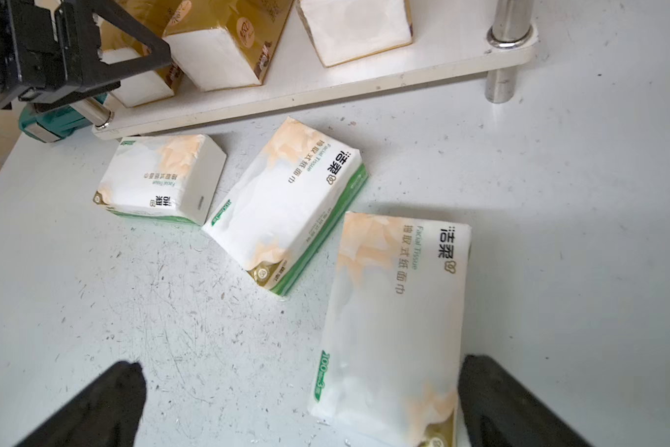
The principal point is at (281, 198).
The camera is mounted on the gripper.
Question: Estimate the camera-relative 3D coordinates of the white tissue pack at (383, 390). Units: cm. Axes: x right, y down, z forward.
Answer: (5.5, 11.2, 20.1)

